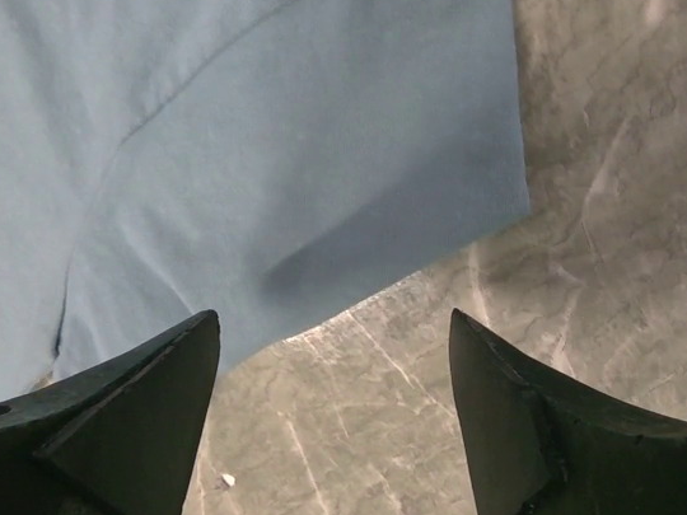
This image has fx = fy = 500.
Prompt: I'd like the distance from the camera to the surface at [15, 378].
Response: 256 mm

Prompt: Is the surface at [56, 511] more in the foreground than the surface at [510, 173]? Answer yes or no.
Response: yes

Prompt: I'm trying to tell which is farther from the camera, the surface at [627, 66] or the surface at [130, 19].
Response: the surface at [130, 19]

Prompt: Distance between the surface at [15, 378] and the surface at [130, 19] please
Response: 197 mm

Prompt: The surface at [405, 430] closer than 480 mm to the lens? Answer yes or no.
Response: yes

